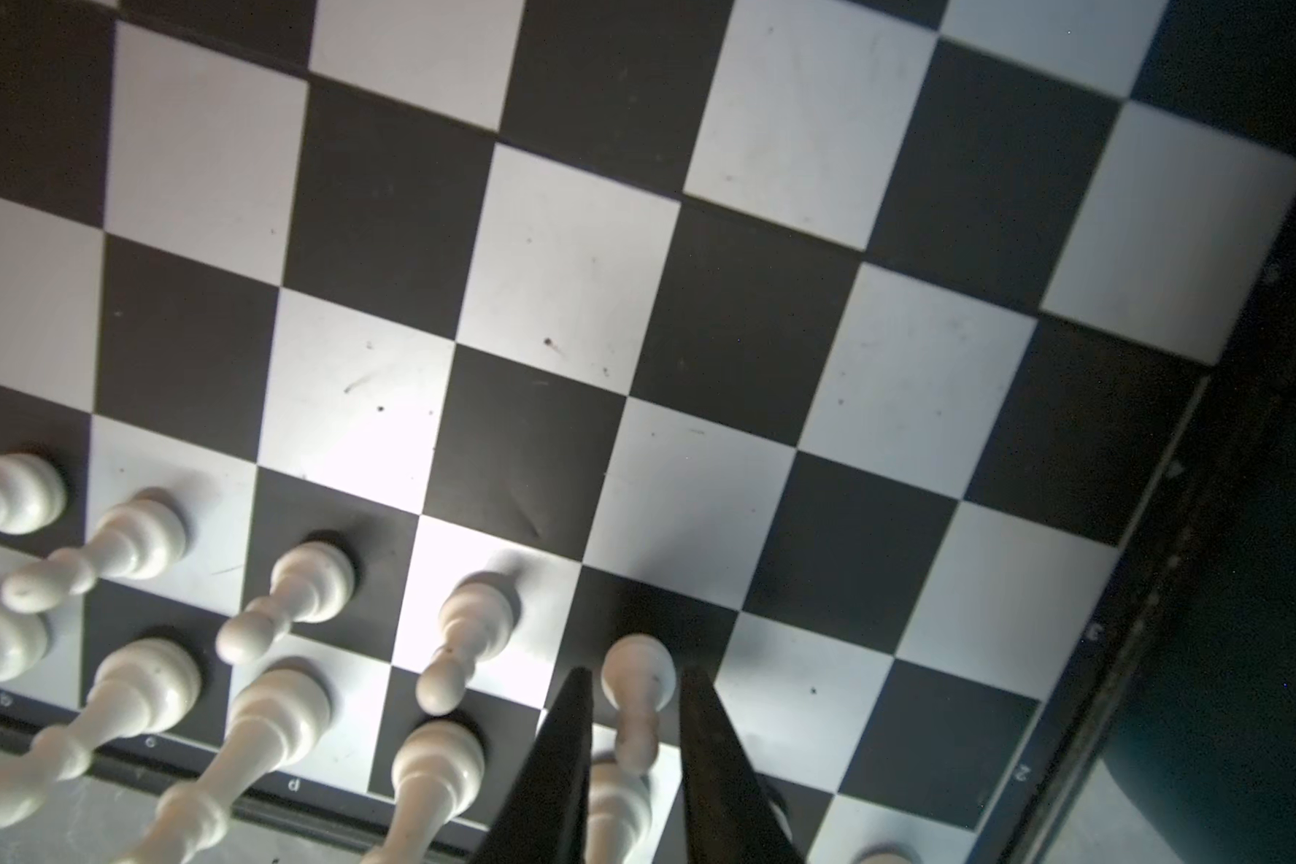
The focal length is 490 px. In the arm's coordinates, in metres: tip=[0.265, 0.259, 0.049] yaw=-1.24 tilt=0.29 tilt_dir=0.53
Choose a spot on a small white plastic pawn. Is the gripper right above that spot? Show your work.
Small white plastic pawn: pixel (637, 700)
Going straight down, the gripper lands at: (629, 694)
Gap right in the picture ≈ 0.001 m
Gap up in the picture ≈ -0.003 m
Picture right, in the arm's axes = (cos(yaw), sin(yaw)) = (cos(-1.24), sin(-1.24)) = (0.325, -0.946)
Picture up, in the arm's axes = (-sin(yaw), cos(yaw)) = (0.946, 0.325)
Move = gap right · picture right + gap up · picture up = 0.001 · (0.325, -0.946) + (-0.003) · (0.946, 0.325) = (-0.003, -0.002) m
Target = tip + move = (0.265, 0.259) + (-0.003, -0.002) = (0.262, 0.257) m
Distance to move = √((-0.003)² + (-0.002)²) = 0.004 m
Lined up (within 0.02 m)? 0.004 < 0.02, so yes
